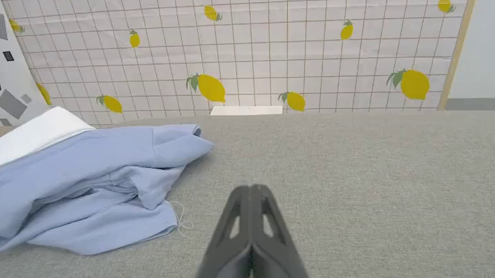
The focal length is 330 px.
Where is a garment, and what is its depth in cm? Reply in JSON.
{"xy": [74, 198], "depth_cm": 30.7}
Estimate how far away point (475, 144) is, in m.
0.377
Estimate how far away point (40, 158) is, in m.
0.301
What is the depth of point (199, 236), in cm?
29.5
